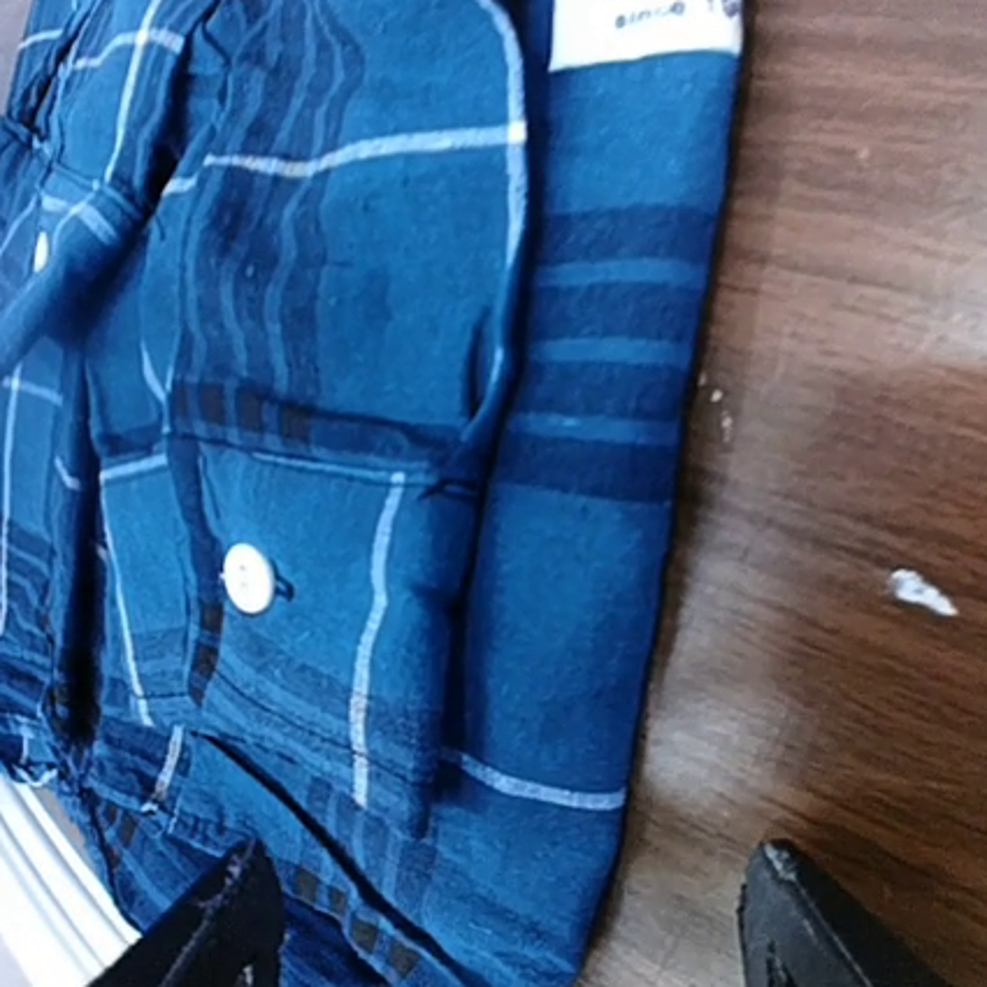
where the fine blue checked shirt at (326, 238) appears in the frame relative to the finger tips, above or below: above
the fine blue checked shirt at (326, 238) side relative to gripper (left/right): left
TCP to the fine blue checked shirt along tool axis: 60 millimeters
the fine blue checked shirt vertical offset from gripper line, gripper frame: 73 millimeters up
